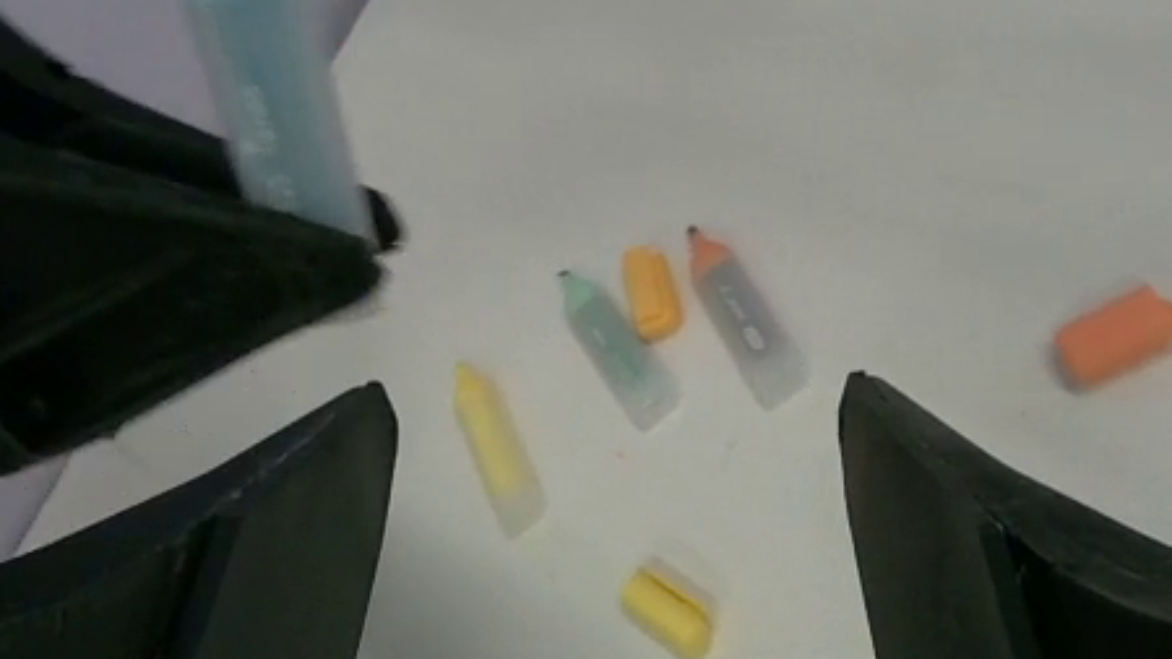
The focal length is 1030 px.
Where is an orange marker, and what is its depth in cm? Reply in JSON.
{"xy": [1134, 329], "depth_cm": 37.1}
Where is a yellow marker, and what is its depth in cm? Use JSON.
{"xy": [480, 410], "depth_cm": 52.5}
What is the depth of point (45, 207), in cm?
19.6
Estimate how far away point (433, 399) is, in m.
0.55
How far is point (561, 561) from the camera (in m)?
0.47
